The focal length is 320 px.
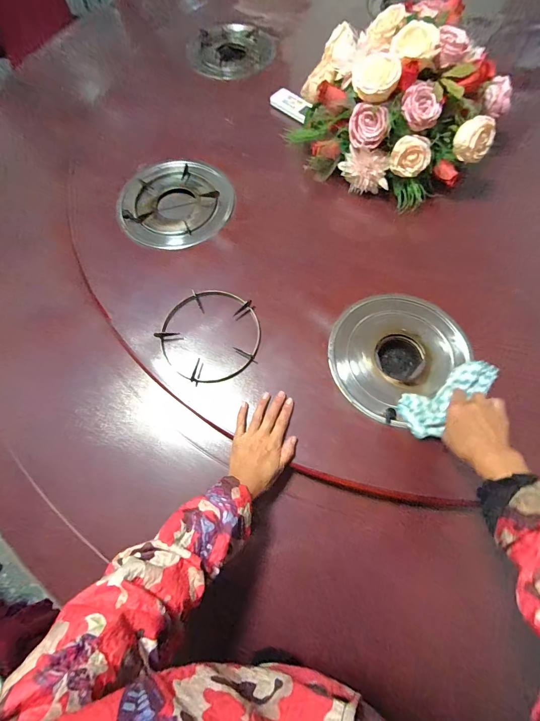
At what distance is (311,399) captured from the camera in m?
0.584

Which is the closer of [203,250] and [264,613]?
[264,613]

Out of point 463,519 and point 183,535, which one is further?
point 463,519

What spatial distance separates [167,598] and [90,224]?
0.708m

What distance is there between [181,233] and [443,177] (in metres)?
0.579

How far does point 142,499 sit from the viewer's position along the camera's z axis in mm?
571

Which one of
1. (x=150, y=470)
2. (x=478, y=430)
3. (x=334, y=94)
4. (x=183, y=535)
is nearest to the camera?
(x=183, y=535)

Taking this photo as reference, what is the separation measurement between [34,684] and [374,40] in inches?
39.84

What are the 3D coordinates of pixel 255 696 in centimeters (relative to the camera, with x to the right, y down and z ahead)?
(-1.1, 25.4, 24.5)

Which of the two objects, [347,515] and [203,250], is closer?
[347,515]

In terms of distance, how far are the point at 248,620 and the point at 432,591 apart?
11.13 inches

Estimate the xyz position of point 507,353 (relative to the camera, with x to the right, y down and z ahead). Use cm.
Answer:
(50.6, -1.6, 69.2)

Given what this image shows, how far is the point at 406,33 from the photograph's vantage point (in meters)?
0.582

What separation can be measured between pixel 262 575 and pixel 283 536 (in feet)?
0.212

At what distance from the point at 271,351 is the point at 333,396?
141mm

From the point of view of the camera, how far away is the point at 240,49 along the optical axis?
3.059 feet

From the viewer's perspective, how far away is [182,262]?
26.97 inches

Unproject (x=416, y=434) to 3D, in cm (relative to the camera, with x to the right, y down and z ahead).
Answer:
(24.3, 12.3, 53.5)

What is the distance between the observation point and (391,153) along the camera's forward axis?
653mm

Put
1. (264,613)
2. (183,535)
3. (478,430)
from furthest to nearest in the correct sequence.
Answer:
(264,613) > (478,430) > (183,535)

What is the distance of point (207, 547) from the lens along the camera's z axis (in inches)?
16.28

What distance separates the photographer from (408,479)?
0.539m

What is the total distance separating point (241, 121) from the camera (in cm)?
90.6
